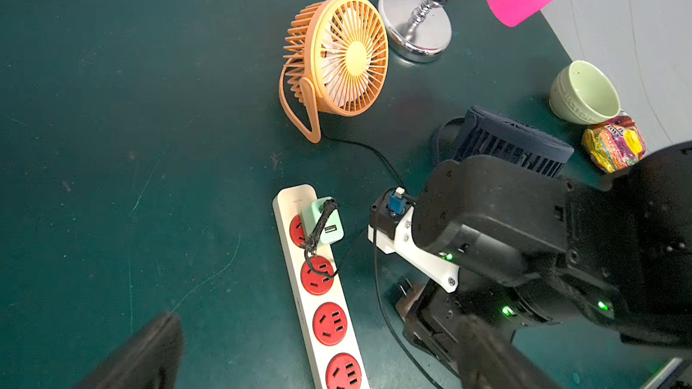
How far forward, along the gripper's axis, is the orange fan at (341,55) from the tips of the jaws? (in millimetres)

288

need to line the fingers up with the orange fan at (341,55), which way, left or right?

right

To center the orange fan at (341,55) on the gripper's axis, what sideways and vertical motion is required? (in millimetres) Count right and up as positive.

(24, 36)

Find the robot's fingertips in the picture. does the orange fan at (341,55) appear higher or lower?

higher

